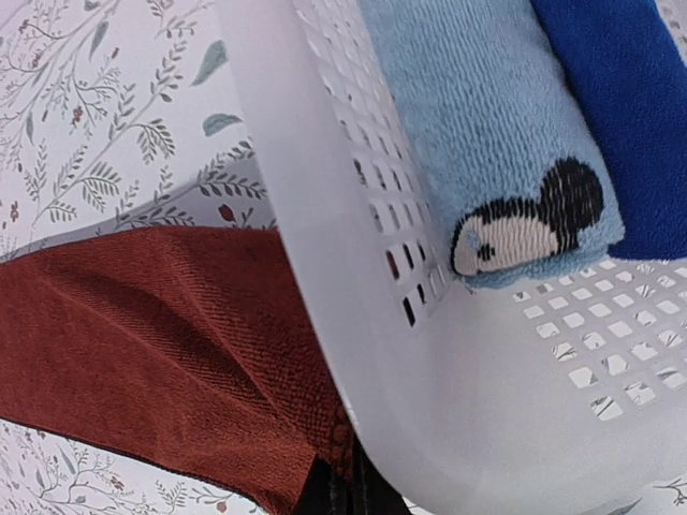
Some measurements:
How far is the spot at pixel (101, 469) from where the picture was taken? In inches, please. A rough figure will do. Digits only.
8

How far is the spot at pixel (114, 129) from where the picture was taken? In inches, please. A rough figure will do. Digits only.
7

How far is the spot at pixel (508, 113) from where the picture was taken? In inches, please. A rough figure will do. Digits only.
3

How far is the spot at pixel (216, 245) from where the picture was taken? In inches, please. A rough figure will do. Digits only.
6

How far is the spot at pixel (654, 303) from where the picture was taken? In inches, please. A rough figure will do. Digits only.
3

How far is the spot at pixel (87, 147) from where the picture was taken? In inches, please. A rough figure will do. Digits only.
8

